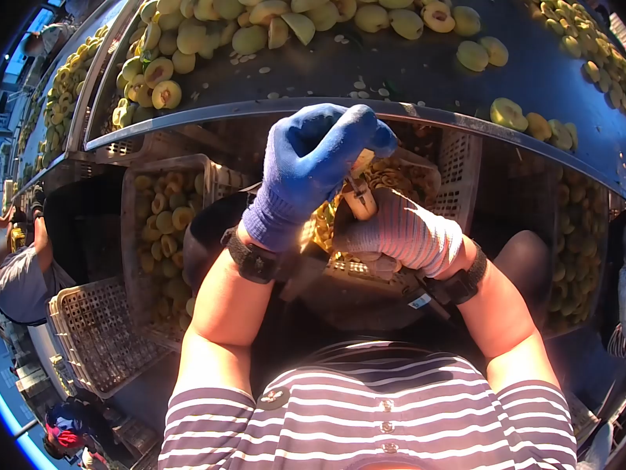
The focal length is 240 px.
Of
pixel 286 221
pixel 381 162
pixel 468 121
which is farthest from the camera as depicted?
pixel 381 162

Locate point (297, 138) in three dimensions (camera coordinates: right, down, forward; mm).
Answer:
(-12, -71, 166)

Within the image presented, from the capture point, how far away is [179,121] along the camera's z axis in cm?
30.7

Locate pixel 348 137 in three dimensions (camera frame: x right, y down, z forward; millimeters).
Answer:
(23, -64, 149)

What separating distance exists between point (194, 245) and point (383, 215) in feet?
0.765

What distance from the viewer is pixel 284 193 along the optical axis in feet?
0.586

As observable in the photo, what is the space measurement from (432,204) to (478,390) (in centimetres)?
55.3

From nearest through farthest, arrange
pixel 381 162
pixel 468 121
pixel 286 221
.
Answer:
pixel 286 221, pixel 468 121, pixel 381 162

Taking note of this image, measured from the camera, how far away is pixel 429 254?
0.212 meters

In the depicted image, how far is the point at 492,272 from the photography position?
209 millimetres

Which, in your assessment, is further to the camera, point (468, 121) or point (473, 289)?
point (468, 121)

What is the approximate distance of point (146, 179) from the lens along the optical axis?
59.4cm

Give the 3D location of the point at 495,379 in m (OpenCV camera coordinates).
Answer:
(0.215, 0.173, 0.185)

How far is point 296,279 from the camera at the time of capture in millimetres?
251

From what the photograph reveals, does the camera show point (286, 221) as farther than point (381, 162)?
No

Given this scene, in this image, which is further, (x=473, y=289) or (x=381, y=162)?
(x=381, y=162)

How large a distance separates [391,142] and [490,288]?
186mm

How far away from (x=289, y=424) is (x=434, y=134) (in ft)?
2.540

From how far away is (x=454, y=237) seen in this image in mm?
206

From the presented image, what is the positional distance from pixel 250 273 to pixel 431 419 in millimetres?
220

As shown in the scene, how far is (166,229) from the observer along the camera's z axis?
57.1 centimetres

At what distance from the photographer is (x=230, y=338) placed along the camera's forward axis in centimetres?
24.4

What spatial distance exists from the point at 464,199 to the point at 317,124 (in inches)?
16.36
